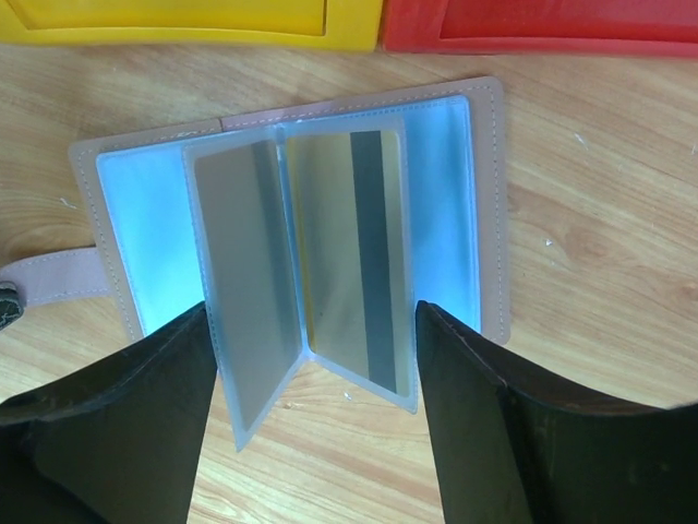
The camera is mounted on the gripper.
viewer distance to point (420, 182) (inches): 7
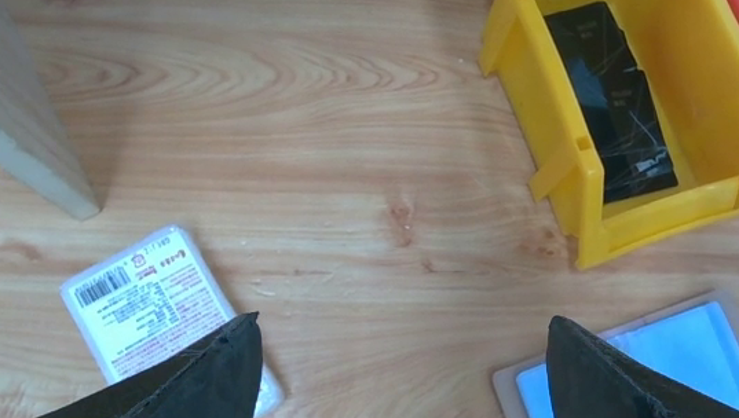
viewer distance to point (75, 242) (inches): 14
